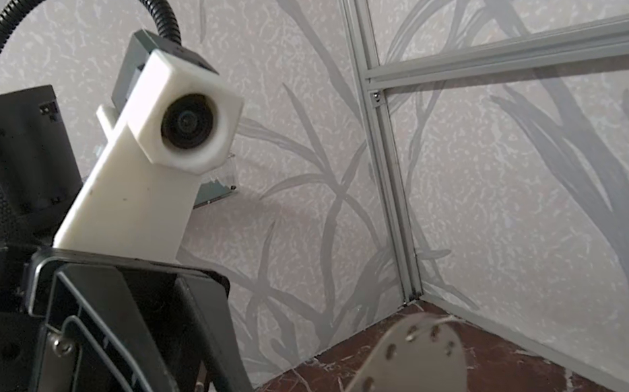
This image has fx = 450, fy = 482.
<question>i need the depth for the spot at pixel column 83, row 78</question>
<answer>Approximately 25.1 in</answer>
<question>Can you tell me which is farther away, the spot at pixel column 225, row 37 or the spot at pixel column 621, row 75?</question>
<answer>The spot at pixel column 225, row 37</answer>
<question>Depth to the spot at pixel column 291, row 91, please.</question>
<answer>Approximately 31.5 in</answer>
